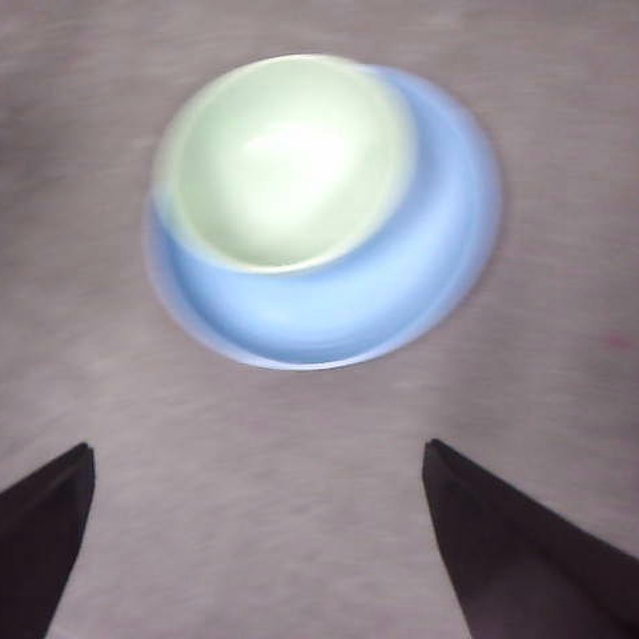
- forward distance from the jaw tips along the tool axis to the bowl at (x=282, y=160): 31 centimetres
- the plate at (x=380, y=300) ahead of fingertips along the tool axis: 23 centimetres
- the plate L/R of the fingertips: right
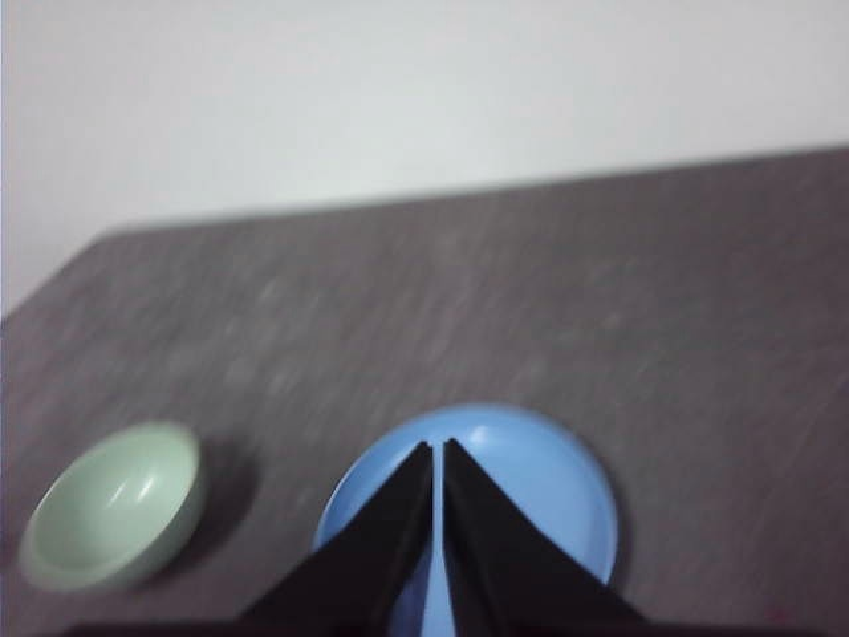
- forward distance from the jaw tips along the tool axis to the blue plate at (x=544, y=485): 25 centimetres
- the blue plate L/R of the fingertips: right
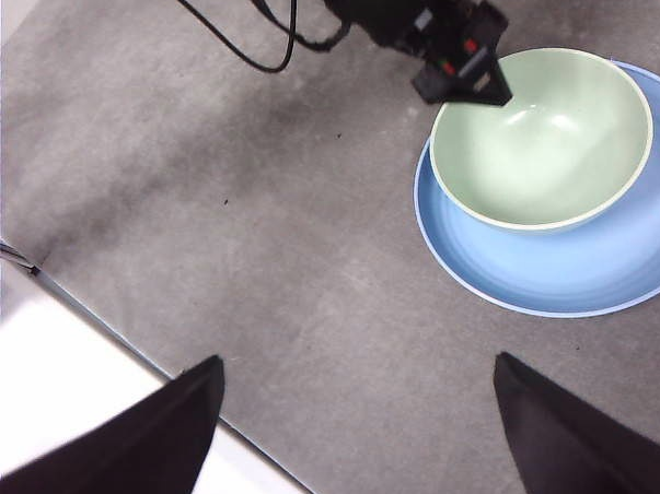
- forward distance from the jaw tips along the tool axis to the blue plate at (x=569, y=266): 21 centimetres
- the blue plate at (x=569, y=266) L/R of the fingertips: right
